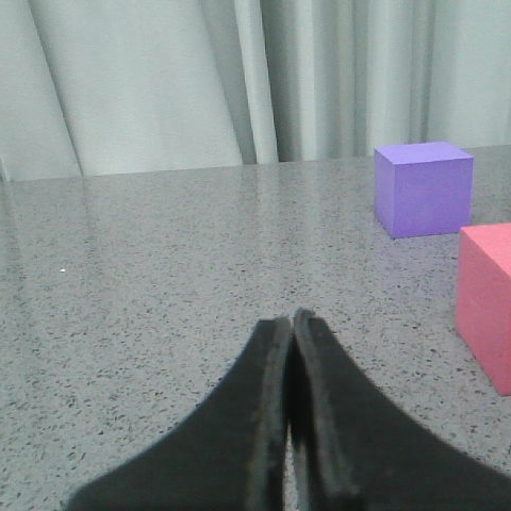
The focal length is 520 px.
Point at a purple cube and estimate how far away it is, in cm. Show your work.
Position in the image: (424, 180)
Endpoints: (375, 190), (470, 188)
Span in pixels = √((470 − 375)² + (190 − 188)²) = 95 px
True span ≈ 7.5 cm
Distance = focal length × true span ÷ span in pixels = 520 × 7.5 ÷ 95 = 41.1 cm
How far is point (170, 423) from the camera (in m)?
0.230
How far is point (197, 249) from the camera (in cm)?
41.0
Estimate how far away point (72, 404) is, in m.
0.247
